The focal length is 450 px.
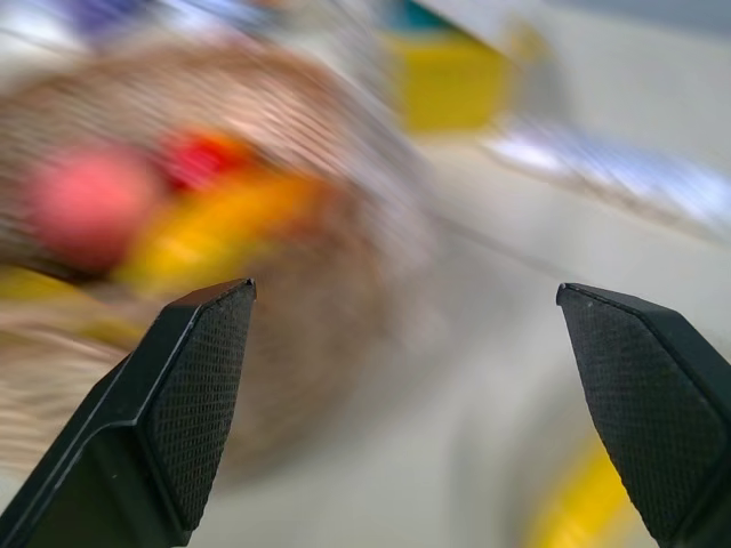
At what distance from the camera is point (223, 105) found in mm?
258

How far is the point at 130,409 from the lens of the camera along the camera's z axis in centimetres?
5.8

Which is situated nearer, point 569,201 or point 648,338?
point 648,338

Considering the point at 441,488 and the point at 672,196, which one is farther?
the point at 672,196

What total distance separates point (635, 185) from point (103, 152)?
0.316m

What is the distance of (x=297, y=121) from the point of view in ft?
0.793

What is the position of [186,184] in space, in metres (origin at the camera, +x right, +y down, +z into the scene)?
(-0.097, -0.050, 0.251)

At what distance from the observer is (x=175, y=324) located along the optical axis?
72 mm

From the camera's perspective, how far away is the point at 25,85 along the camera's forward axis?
22.2 cm

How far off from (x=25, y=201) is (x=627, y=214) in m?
0.352

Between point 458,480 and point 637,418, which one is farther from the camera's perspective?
point 458,480

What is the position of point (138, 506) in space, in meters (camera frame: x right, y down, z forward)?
(-0.030, 0.032, 0.060)

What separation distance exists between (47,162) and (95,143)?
0.089ft

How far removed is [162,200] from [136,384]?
0.203m

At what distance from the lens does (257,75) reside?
242 millimetres

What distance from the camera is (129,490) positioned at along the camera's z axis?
0.192 ft

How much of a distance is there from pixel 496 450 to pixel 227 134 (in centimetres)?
22.2

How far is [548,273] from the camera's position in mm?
260

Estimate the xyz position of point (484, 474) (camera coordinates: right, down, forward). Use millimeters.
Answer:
(52, 83, 184)

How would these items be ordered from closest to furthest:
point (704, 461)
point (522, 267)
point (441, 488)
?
point (704, 461) → point (441, 488) → point (522, 267)

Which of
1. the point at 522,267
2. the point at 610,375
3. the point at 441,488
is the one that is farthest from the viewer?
the point at 522,267

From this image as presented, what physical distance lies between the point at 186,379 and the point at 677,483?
73 mm

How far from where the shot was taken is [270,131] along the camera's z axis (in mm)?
253
